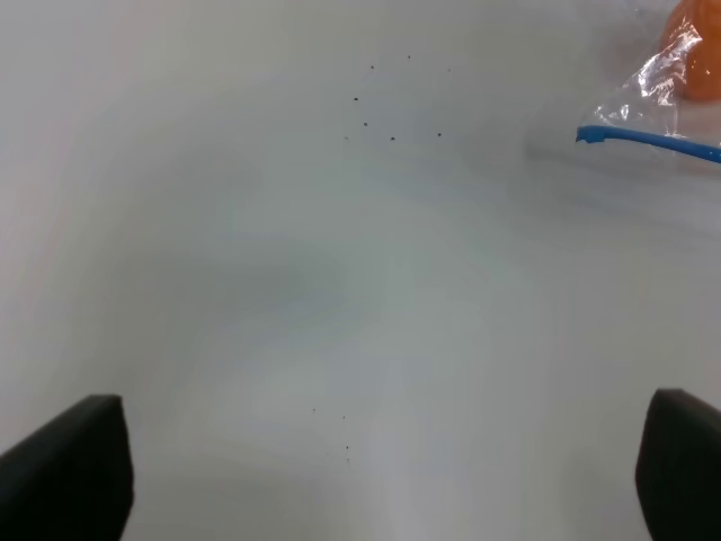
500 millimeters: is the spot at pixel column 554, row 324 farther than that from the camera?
no
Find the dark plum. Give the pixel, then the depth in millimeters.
dark plum not found
